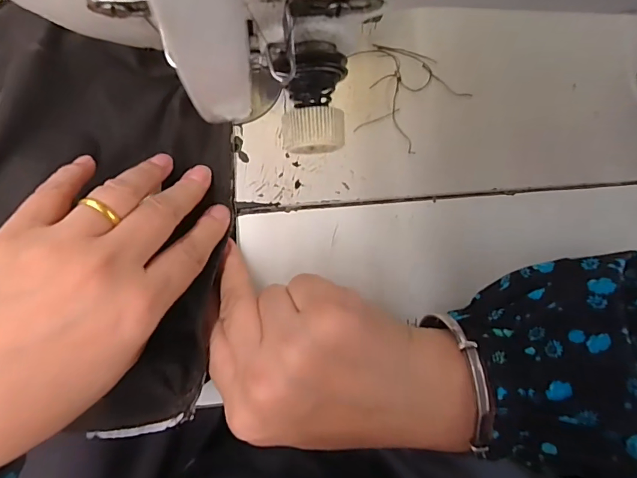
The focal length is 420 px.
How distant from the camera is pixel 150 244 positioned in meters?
0.193

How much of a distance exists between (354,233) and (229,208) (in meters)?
0.079

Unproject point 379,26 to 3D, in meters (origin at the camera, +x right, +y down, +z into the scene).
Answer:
(0.038, -0.136, 0.259)

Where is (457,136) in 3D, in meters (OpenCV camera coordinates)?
(0.088, -0.067, 0.272)

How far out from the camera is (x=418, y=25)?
10.28 inches

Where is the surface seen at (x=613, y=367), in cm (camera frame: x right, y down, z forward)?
(12.2, 5.2, 19.1)

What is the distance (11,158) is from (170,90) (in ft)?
0.315

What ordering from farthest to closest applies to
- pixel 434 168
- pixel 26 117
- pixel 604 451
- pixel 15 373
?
pixel 434 168 → pixel 26 117 → pixel 604 451 → pixel 15 373

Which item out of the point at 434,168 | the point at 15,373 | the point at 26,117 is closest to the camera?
the point at 15,373

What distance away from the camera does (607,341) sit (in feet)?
0.633

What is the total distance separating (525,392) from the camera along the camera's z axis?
200 millimetres

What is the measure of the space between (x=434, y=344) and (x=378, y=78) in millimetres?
160

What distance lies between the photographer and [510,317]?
216 mm

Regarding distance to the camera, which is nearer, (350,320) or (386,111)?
(350,320)

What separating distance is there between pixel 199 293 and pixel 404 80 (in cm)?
17.9

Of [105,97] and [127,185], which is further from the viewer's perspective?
[105,97]

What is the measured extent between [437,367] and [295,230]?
0.361 ft

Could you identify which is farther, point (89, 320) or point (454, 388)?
point (454, 388)

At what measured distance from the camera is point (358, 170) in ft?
0.861

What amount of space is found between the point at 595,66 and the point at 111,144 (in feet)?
1.005

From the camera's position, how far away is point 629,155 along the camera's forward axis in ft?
0.940

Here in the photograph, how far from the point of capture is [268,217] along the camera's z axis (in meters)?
0.258

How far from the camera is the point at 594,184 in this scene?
281mm
